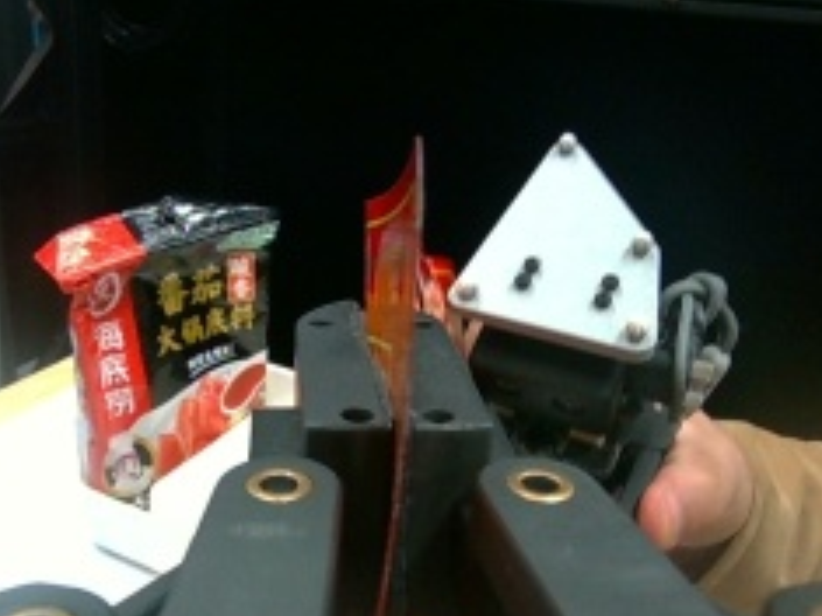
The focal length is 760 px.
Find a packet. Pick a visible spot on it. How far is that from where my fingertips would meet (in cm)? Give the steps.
Where the fingertips would meet: pixel (348, 370), depth: about 10.8 cm
Packet: pixel (159, 267), depth: about 43.7 cm
Forward = object depth - fingertip depth = 43.7 - 10.8 = 32.9 cm
Right of the fingertips: about -9.4 cm
Down from the fingertips: about -7.3 cm
Straight-line distance = sqrt(forward^2 + right^2 + down^2) = sqrt(32.9^2 + (-9.4)^2 + (-7.3)^2) = 35.0 cm
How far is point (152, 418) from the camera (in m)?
0.46
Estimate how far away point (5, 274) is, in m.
1.52
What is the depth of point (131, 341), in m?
0.43
